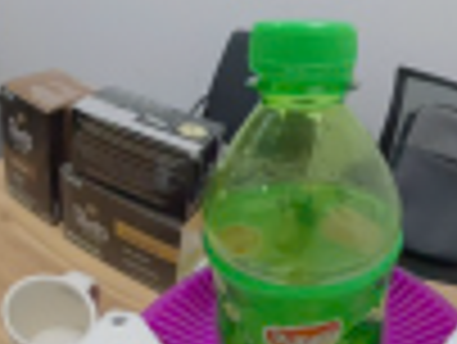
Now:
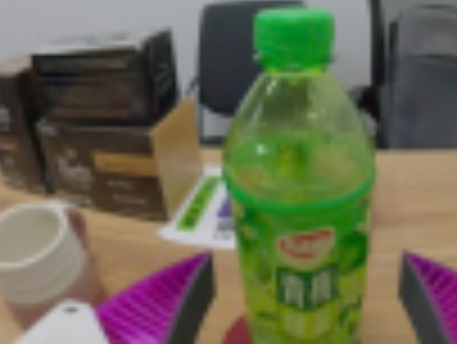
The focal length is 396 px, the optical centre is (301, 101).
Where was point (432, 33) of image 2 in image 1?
[444, 134]
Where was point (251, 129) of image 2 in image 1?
moved
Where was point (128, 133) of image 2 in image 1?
[159, 221]
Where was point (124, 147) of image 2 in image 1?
[150, 229]
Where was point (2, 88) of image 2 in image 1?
[30, 115]
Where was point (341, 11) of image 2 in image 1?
[363, 75]
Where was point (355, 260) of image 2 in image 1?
moved
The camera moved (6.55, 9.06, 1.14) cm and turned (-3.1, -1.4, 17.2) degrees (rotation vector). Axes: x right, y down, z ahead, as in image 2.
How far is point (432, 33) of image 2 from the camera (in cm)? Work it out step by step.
Match in image 1: (444, 134)
Lens distortion: too large to triangulate
Depth ≈ 100.5 cm
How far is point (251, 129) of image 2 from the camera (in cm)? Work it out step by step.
Match in image 1: it moved, so can't triangulate
Depth ≈ 14.0 cm
